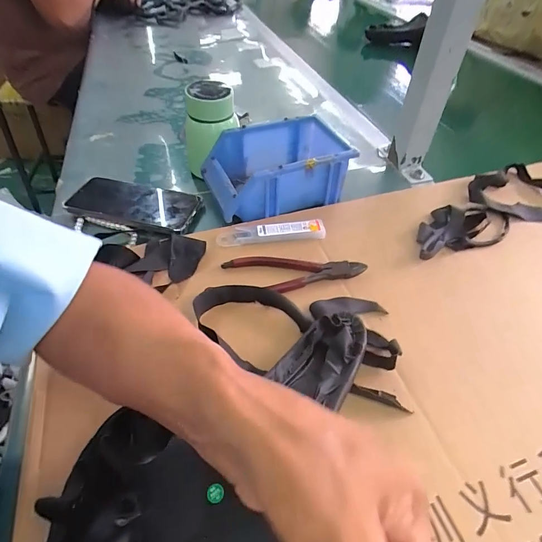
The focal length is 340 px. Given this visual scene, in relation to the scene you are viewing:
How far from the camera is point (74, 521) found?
0.178 m

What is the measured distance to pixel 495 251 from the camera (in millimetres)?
409

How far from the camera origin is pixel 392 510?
0.134 metres

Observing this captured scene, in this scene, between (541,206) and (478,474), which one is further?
(541,206)

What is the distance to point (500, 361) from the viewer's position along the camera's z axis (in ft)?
1.037

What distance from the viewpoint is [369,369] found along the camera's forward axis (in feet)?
0.991

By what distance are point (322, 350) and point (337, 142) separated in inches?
14.07

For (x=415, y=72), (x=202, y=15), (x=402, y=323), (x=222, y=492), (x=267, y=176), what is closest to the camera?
(x=222, y=492)

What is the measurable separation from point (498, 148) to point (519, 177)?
0.699m

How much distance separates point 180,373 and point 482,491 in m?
0.230

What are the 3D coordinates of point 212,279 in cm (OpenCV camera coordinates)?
(-6.4, 0.9, 37.3)

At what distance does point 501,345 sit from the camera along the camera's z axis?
33.0cm

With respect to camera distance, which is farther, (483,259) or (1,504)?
(483,259)

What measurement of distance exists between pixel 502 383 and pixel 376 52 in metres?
1.217

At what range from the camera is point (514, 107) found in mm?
977

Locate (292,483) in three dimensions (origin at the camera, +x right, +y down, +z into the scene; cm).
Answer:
(0.8, 7.8, 12.7)

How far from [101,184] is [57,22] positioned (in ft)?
3.342

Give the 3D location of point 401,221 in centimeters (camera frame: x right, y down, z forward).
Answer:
(16.4, -6.2, 43.4)

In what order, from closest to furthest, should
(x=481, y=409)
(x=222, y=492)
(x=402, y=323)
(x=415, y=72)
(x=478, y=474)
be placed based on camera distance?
(x=222, y=492) → (x=478, y=474) → (x=481, y=409) → (x=402, y=323) → (x=415, y=72)

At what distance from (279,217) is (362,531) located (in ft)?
1.161

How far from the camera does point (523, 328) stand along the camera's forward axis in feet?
1.127

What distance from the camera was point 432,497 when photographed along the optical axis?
239 millimetres

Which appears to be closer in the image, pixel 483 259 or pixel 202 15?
pixel 483 259
